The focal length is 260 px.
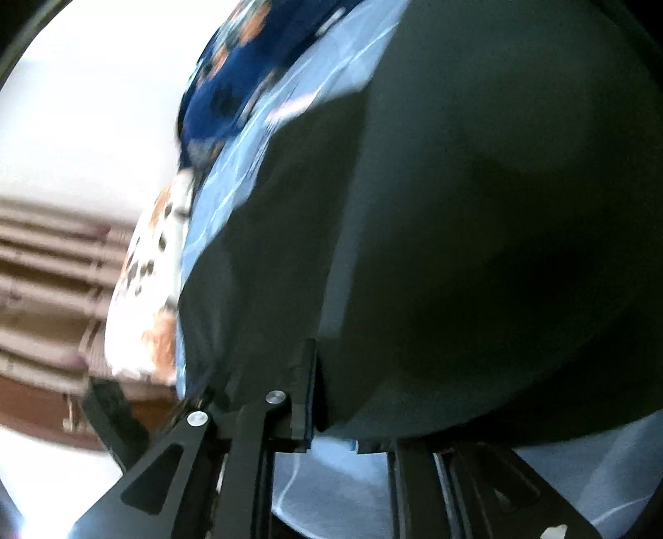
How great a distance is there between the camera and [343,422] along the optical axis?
73 millimetres

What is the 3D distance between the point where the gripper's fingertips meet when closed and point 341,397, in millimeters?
52

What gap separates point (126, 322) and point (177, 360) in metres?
0.274

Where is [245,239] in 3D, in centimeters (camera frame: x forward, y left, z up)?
(21.0, 7.3, 3.7)

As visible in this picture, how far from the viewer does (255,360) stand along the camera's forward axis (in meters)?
0.181

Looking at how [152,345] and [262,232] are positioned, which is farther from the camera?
[152,345]

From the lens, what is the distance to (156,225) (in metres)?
0.593

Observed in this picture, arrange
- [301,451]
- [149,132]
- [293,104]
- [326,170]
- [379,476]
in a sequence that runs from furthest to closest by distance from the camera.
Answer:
1. [149,132]
2. [293,104]
3. [326,170]
4. [379,476]
5. [301,451]

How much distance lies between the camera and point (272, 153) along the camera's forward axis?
192 millimetres

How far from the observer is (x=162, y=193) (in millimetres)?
658

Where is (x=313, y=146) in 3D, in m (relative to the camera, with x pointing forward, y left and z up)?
(0.152, 0.011, 0.090)

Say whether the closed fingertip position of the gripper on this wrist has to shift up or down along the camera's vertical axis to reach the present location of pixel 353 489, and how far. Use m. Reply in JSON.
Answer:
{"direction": "down", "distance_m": 0.082}

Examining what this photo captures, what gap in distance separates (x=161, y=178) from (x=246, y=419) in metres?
0.919

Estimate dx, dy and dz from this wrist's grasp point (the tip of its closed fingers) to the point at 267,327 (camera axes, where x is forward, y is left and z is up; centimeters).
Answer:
(4.4, 4.5, 0.5)

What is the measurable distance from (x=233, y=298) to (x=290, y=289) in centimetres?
8.3

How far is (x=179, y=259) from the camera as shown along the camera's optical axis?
560 mm

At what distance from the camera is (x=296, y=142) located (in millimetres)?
166

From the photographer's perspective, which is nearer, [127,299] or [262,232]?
[262,232]

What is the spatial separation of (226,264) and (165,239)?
1.551ft

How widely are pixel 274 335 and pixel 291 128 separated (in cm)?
15.7

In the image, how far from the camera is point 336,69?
0.610 feet

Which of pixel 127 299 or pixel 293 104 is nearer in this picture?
pixel 293 104

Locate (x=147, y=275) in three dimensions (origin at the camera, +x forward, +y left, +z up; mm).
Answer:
(561, 495, 19)

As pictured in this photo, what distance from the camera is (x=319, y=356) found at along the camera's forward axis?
0.094m

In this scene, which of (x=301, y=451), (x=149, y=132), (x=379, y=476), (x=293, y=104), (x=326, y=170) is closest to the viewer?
(x=301, y=451)

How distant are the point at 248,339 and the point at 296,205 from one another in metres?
0.110

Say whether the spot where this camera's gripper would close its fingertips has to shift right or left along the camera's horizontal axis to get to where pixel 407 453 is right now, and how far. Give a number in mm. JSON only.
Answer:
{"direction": "right", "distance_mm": 18}
